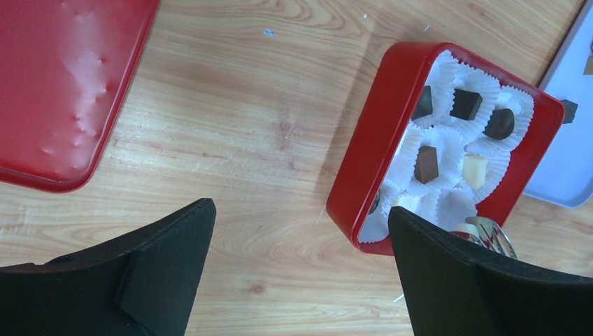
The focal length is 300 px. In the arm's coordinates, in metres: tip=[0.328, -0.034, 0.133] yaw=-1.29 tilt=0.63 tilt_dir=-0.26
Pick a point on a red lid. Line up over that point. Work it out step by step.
Red lid: at (73, 41)
Going straight down, the gripper lands at: (252, 146)
Gap right in the image ≈ -0.114 m
Gap up in the image ≈ 0.079 m
Image right, in the arm's axes = (cos(yaw), sin(yaw)) = (cos(-1.29), sin(-1.29)) = (0.277, -0.961)
Image up, in the arm's axes = (-sin(yaw), cos(yaw)) = (0.961, 0.277)
Move = gap right × image right + gap up × image up = -0.114 × (0.277, -0.961) + 0.079 × (0.961, 0.277) = (0.044, 0.131) m
Target = tip + move = (0.328, -0.034) + (0.044, 0.131) = (0.372, 0.097) m
Length of the move = √(0.044² + 0.131²) = 0.138 m
Lined up already (within 0.02 m)? 0.138 ≥ 0.02, so no
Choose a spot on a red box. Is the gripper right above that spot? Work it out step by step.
Red box: at (408, 59)
Going straight down, the gripper lands at: (252, 146)
Gap right in the image ≈ 0.118 m
Gap up in the image ≈ 0.072 m
Image right, in the arm's axes = (cos(yaw), sin(yaw)) = (cos(-1.29), sin(-1.29)) = (0.277, -0.961)
Image up, in the arm's axes = (-sin(yaw), cos(yaw)) = (0.961, 0.277)
Move = gap right × image right + gap up × image up = 0.118 × (0.277, -0.961) + 0.072 × (0.961, 0.277) = (0.102, -0.093) m
Target = tip + move = (0.328, -0.034) + (0.102, -0.093) = (0.430, -0.127) m
Length of the move = √(0.102² + (-0.093)²) = 0.138 m
Lined up (within 0.02 m)? 0.138 ≥ 0.02, so no
